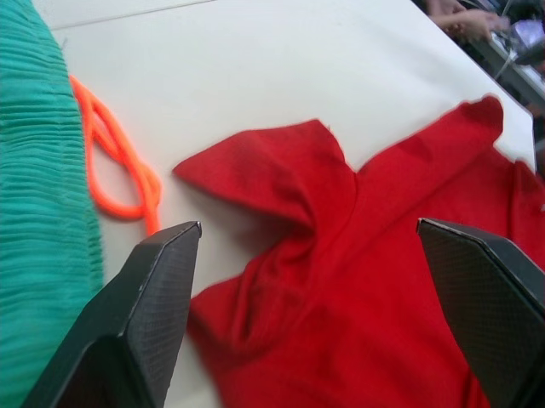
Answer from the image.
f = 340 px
Estimate depth: point (200, 347). Roughly is fine.
~125 millimeters
Check if point (450, 131) is closer to camera than point (47, 143).
no
How far away does point (156, 292) sit from the point where this was shot? Roughly is fine.
~66 millimeters
Find the depth of point (177, 303). Roughly is fine.
~77 millimeters
How far away does point (40, 23) sit from the point where this was shot? Roughly is fine.
~146 millimeters
